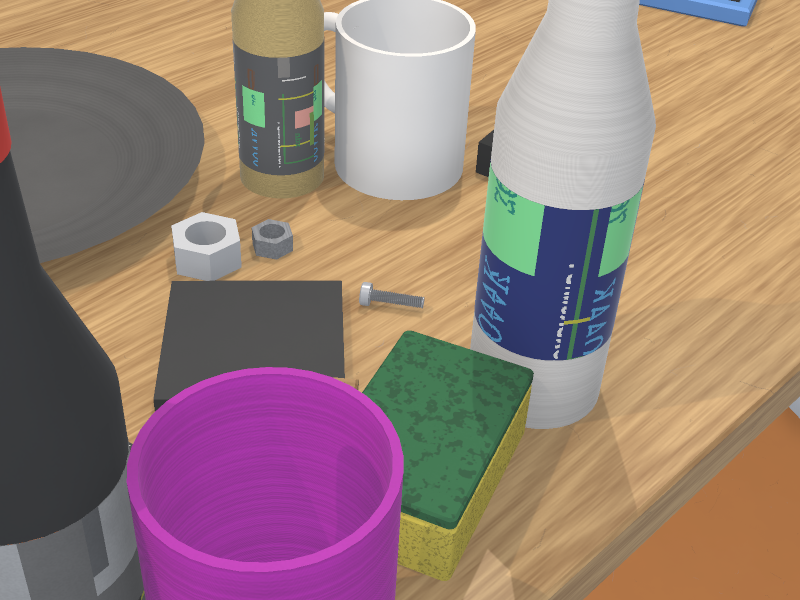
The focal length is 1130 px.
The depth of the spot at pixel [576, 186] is 0.411 meters.
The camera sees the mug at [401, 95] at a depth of 0.582 meters.
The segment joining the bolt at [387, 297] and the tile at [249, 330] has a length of 0.069 meters.
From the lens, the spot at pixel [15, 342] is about 0.267 meters away.
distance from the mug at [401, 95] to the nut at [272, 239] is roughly 0.100 meters
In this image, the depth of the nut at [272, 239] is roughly 0.572 meters.
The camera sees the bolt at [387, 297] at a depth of 0.545 meters.
